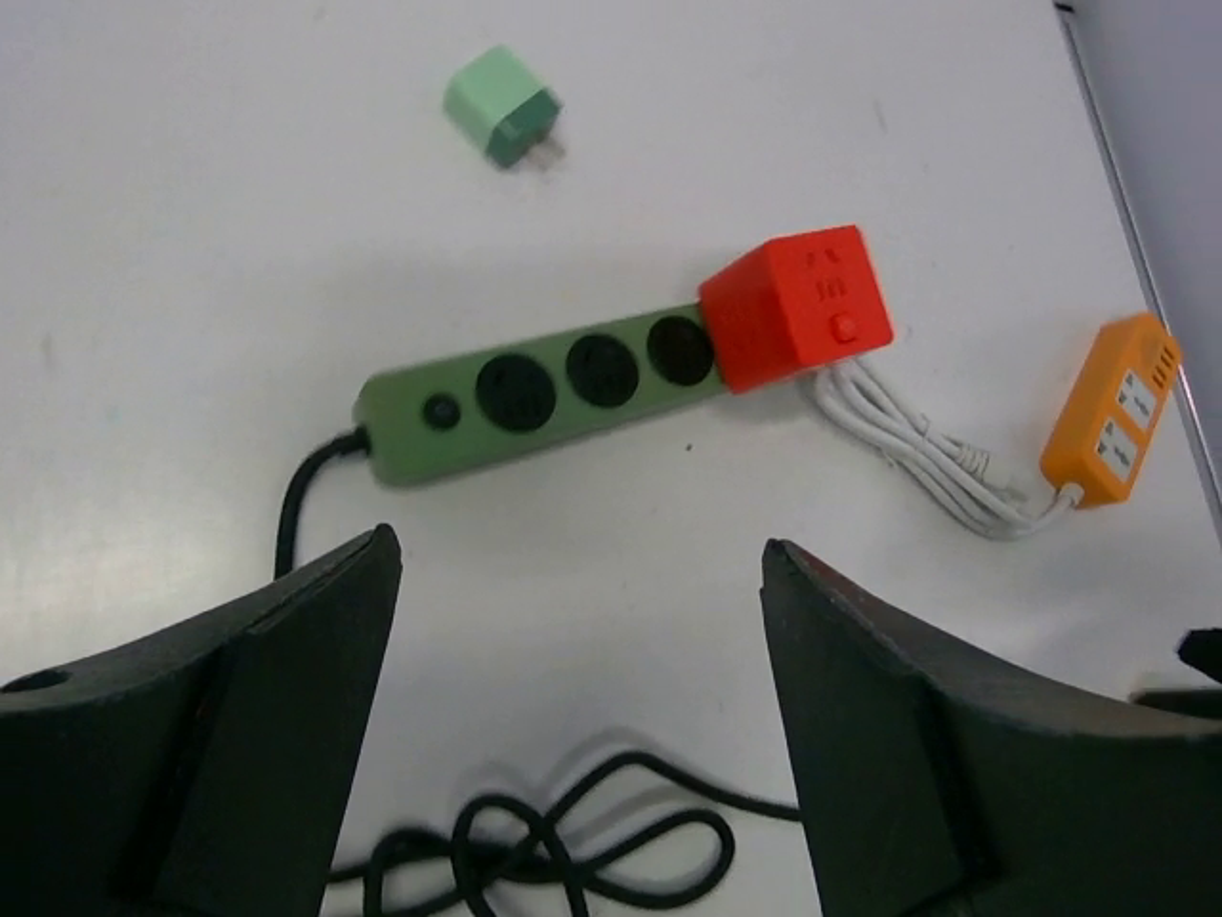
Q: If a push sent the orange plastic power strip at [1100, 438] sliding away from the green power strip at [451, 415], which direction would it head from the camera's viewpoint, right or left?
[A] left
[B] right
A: B
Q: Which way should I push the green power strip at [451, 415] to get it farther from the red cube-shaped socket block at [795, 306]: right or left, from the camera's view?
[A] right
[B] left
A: B
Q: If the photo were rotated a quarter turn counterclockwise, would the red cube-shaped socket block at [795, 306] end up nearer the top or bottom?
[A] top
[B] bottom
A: A
